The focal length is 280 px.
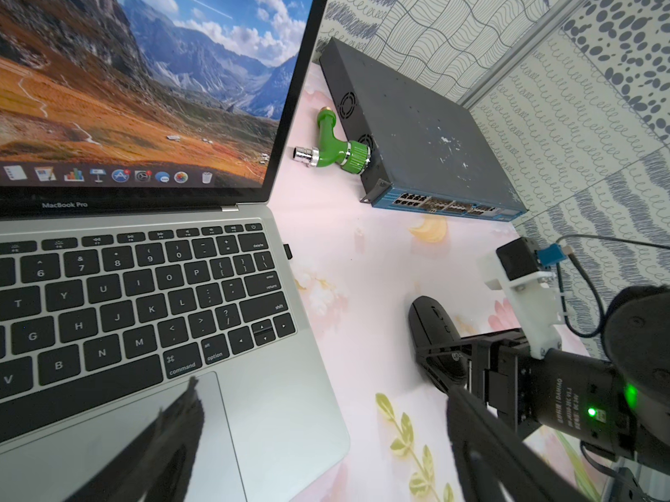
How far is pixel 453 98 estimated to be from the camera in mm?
785

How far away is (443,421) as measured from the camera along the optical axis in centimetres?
30.2

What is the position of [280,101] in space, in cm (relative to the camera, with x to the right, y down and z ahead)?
(-4.3, -11.0, 21.6)

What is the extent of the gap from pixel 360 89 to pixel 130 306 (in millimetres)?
406

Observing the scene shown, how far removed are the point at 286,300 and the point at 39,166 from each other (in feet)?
0.593

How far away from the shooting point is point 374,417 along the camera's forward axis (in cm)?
25.8

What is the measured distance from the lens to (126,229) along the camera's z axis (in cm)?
19.8

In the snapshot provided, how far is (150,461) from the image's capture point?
6.8 centimetres

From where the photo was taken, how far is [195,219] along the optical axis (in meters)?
0.230

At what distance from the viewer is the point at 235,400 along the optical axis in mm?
194

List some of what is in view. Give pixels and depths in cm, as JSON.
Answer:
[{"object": "black mouse", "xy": [436, 335], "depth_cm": 31.3}, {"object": "wireless mouse receiver", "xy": [287, 251], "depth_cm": 27.1}, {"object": "silver laptop", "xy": [276, 412], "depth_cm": 20.6}]

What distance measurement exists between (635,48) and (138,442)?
906mm

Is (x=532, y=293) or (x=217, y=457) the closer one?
(x=217, y=457)

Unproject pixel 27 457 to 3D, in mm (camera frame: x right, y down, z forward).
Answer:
(-150, 94, 134)

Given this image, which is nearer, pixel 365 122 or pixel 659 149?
pixel 365 122

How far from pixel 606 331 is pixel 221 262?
254mm

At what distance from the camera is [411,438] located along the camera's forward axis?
27.1 centimetres

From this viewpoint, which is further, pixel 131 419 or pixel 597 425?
pixel 597 425
